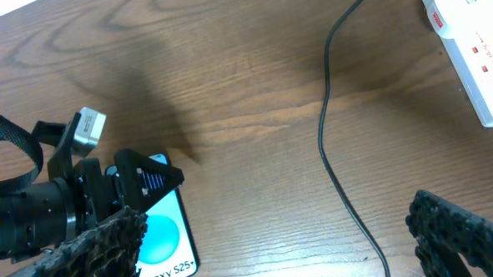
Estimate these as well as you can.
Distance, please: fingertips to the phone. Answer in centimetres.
29.6 centimeters
